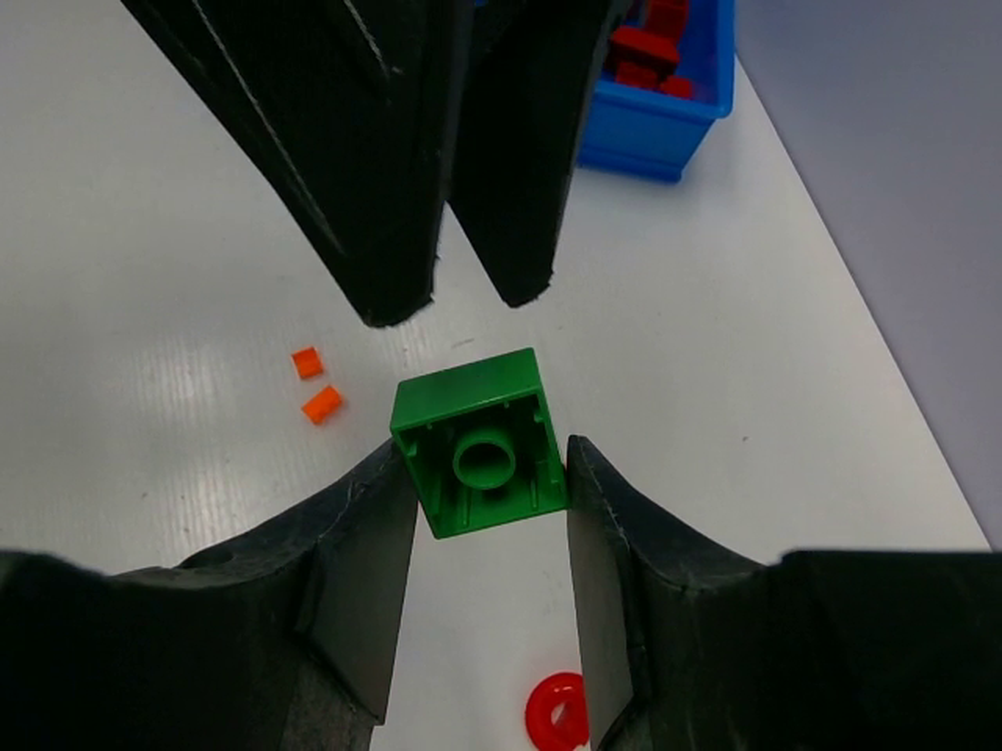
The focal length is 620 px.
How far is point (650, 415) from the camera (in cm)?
42.9
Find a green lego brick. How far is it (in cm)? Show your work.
Location: (472, 429)
Edges: (457, 368), (496, 524)
Size in the image = sqrt((496 - 457)**2 + (524 - 368)**2) = 161 px
Actual size ~ 3.6 cm
Distance from the camera = focal length * actual size / size in the image = 620 * 3.6 / 161 = 13.9 cm
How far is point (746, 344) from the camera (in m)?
0.458
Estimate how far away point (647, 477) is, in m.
0.415
